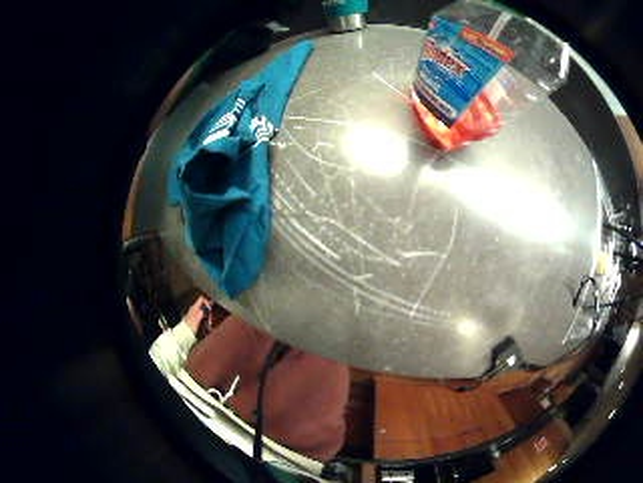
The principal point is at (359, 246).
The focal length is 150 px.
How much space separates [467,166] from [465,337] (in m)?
0.210

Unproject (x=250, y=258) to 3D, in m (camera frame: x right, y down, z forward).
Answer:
(-0.134, 0.014, 0.161)

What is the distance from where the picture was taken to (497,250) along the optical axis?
135 mm

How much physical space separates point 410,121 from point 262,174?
0.178 metres

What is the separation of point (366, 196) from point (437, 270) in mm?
106

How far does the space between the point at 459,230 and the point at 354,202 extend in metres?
0.112

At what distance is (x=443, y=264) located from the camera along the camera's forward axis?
14.6cm

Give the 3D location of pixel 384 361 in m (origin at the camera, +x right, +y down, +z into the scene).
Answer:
(0.034, 0.154, 0.172)

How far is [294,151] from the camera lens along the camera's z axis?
14.8cm

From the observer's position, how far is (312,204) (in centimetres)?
15.4

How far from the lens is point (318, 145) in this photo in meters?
0.144

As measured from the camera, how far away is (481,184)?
0.424 feet

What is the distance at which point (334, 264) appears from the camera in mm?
160

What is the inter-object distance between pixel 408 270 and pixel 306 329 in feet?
0.487

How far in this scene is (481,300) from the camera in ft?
0.475

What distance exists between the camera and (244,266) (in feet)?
0.532

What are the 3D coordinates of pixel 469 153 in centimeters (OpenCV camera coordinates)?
(12.2, -10.4, 12.7)

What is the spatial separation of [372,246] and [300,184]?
10.4 cm
